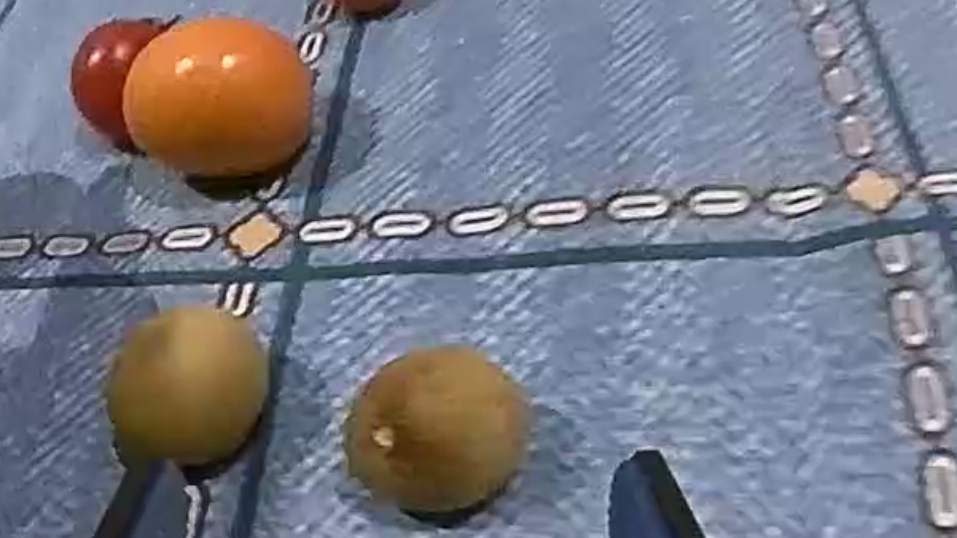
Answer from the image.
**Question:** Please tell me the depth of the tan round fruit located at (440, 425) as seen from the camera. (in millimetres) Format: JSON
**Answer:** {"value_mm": 141}

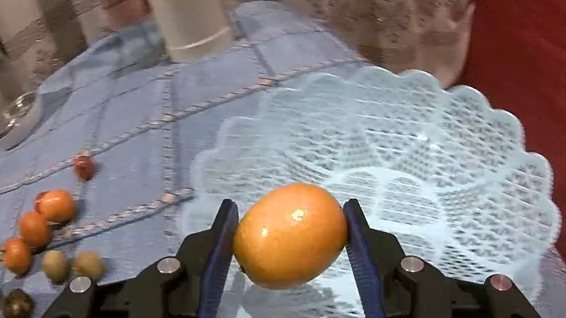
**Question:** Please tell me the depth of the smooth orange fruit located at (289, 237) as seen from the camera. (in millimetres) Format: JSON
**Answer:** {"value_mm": 94}

